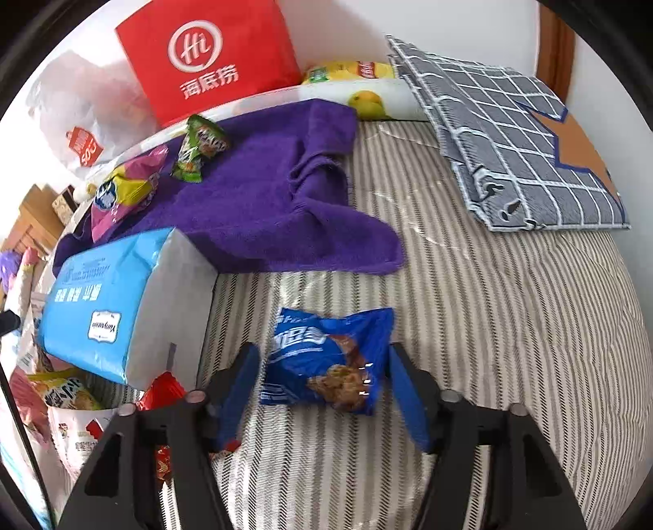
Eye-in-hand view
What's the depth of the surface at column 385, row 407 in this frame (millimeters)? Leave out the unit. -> 107
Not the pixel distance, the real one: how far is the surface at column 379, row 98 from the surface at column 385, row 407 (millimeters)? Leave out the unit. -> 295
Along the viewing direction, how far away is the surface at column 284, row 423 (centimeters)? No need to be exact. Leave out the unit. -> 11
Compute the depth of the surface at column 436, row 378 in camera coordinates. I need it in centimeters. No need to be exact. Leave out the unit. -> 11
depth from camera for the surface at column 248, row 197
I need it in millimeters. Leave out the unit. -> 193
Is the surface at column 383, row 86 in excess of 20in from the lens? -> Nope
